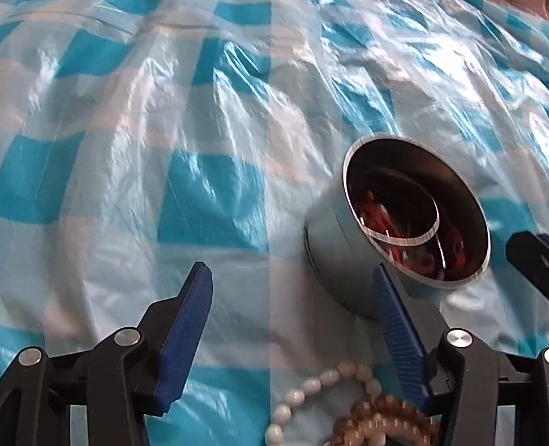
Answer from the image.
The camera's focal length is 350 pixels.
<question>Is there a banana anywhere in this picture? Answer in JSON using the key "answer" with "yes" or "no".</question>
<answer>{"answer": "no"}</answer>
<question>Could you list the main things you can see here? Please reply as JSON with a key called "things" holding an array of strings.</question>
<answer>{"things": ["round metal tin", "red items inside the tin", "white beaded strand", "brown beads", "blue and white plastic sheet", "black gripper fingers"]}</answer>
<question>distance camera the surface at 40,58
No need to be exact. Say it as you would aloud.</question>
<answer>nineteen centimetres</answer>
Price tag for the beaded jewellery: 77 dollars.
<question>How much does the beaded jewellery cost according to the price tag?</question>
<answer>The beaded jewellery costs 77 dollars.</answer>
<question>What's the range from the camera to the round metal tin seen at 330,249? No need to be exact. Say it as you would aloud.</question>
<answer>seventeen centimetres</answer>
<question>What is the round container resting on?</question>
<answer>A shiny blue and white plastic sheet</answer>
